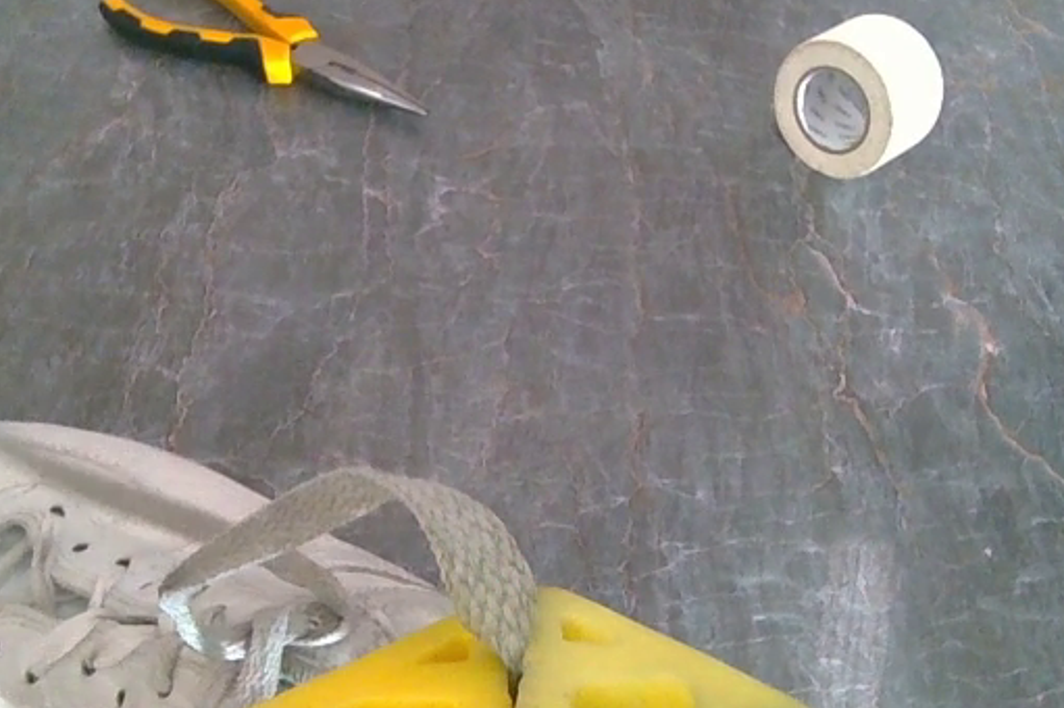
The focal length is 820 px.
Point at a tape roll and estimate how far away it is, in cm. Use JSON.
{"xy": [858, 92], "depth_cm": 36.3}
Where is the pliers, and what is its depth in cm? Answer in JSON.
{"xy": [282, 51], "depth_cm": 37.6}
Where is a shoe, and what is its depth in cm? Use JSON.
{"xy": [82, 594], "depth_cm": 20.3}
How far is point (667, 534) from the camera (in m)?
0.305
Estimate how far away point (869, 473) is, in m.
0.328
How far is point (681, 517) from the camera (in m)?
0.309
